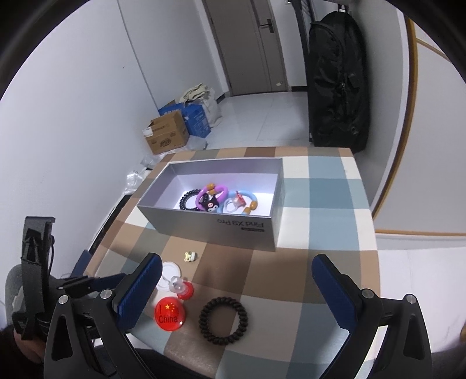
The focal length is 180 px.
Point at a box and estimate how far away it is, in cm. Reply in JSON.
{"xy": [258, 175], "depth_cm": 24.6}
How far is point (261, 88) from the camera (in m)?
2.107
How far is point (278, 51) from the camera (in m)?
1.620
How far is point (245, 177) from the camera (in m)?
0.255
